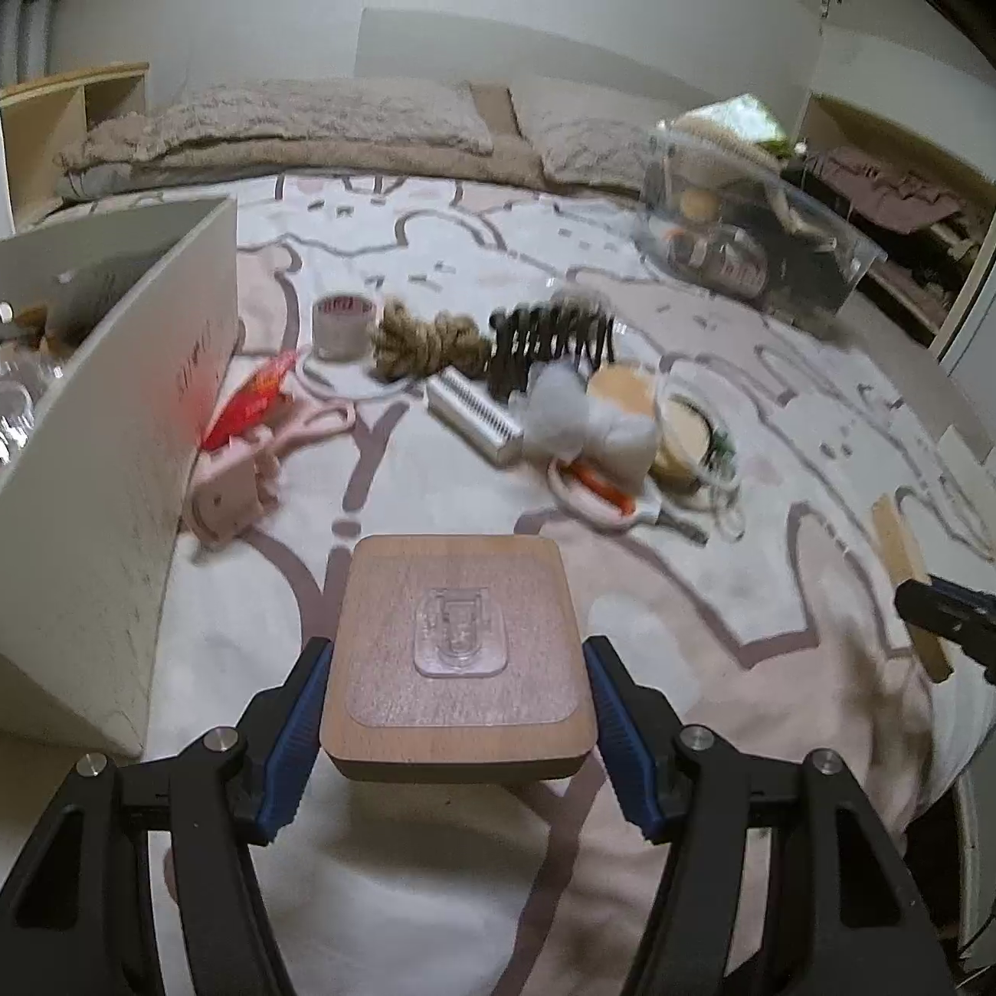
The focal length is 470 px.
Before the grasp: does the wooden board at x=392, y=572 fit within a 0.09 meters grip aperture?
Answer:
yes
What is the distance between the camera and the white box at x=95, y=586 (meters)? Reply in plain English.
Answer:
Somewhere near 0.114 meters.
